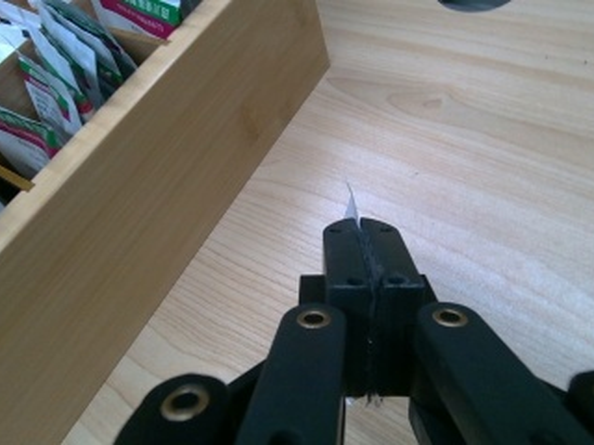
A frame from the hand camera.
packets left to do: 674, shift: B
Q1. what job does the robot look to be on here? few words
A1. Handling small packets, probably sorting them

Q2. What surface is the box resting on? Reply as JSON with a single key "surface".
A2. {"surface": "light wood-grain tabletop"}

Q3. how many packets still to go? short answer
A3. 674 packets left

Q4. What is the distance between the box wall at [145, 186] and the spot at [12, 69], measured point to point? Give it in inches. Roughly is fine. Digits only.
A4. 3

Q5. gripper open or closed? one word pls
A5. Closed

